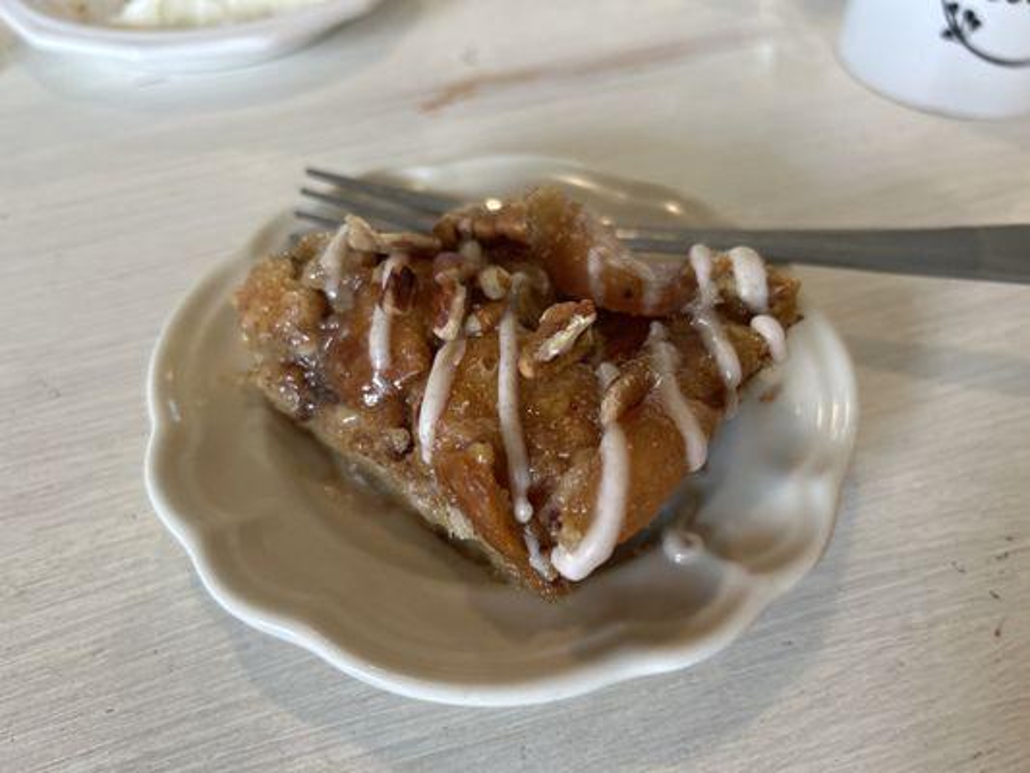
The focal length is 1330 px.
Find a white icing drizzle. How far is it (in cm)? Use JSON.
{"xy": [513, 416], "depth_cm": 26.5}
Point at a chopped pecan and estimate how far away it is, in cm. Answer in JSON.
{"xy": [555, 335], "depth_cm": 26.8}
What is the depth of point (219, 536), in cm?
25.8
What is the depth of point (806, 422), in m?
0.278
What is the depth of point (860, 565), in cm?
27.6
